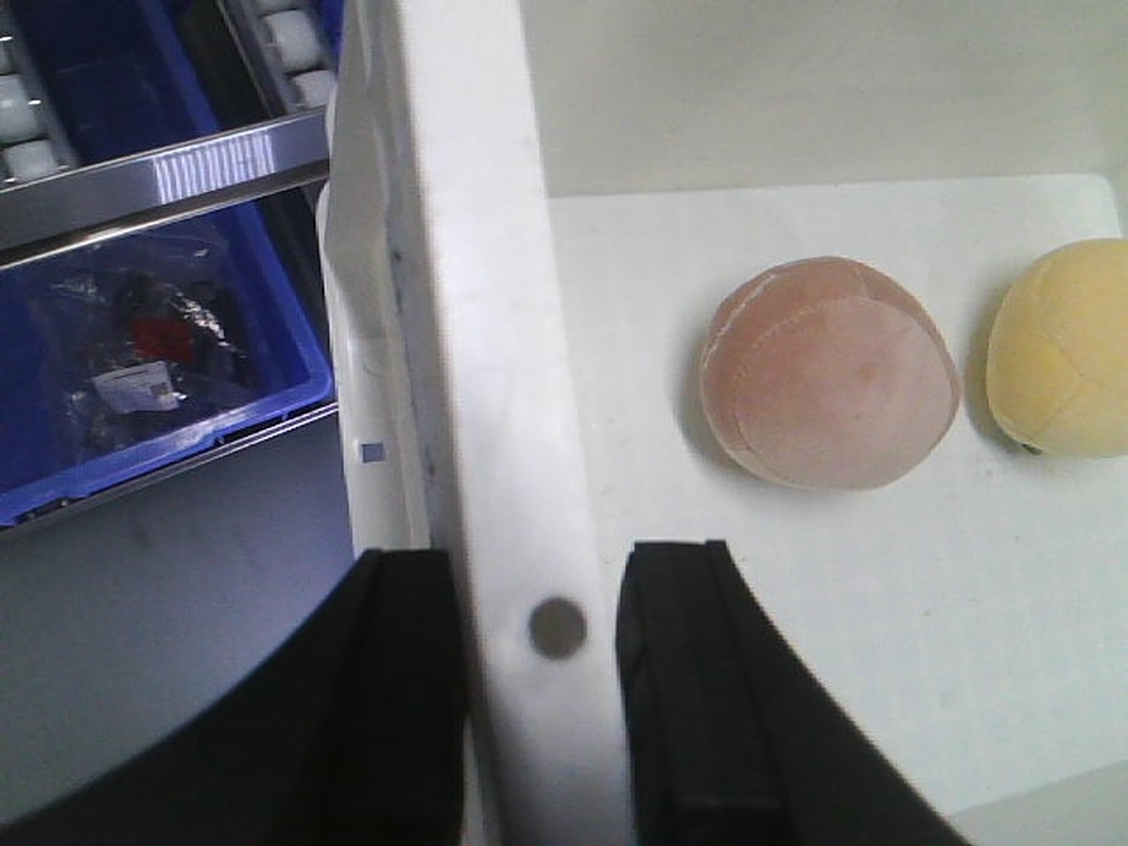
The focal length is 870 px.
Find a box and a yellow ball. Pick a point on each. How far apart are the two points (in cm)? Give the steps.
Box: pixel (688, 148), depth: about 30.9 cm
Yellow ball: pixel (1060, 333), depth: about 32.7 cm
Gap in the image plane: about 15.5 cm
Depth gap = 32.7 - 30.9 = 1.8 cm
Distance = sqrt(gap in the image plane^2 + depth gap^2) = sqrt(15.5^2 + 1.8^2) = 15.6 cm
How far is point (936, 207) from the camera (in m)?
0.375
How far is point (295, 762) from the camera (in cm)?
6.5
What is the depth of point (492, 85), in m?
0.103
